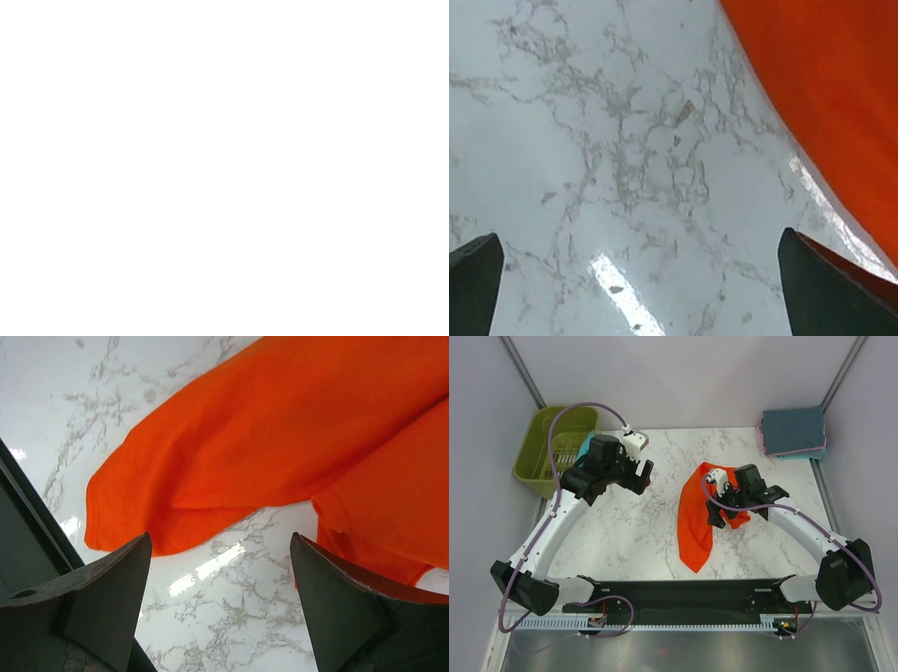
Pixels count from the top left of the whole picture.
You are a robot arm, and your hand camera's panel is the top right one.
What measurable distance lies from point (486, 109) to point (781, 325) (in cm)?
29.3

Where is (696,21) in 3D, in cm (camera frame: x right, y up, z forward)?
(1.8, 11.7, 41.0)

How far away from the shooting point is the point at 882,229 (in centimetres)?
37.8

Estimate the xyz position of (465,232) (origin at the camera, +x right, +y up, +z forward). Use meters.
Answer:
(-0.169, -0.052, 0.400)

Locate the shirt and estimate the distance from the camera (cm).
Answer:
(868, 63), 37.5 cm

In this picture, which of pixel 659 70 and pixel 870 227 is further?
pixel 659 70

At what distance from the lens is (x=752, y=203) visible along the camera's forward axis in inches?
15.88

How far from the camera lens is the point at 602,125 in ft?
1.329

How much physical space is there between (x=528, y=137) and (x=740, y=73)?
0.177m

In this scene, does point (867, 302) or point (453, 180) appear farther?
point (453, 180)

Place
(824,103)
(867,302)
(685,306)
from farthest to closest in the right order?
(685,306) > (824,103) > (867,302)

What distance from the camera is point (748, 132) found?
0.406 m

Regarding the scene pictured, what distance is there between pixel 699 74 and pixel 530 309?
0.761 feet

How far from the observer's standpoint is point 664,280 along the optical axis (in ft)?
1.312

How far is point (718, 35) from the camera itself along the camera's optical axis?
410 mm

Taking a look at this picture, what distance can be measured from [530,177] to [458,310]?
0.984 ft

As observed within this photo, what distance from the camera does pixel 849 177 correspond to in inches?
14.88

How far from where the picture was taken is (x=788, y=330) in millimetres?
399
